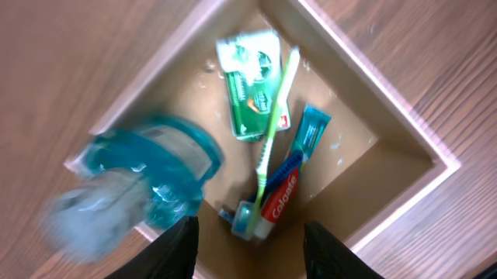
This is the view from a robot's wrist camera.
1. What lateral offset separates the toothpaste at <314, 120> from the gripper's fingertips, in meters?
Right by 0.066m
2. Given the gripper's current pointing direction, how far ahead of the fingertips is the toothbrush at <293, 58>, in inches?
7.3in
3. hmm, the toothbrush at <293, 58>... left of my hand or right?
Right
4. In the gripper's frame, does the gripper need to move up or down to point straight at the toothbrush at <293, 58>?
Up
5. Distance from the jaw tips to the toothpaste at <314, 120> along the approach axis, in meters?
0.164m
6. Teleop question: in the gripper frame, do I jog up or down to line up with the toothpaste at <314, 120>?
Down
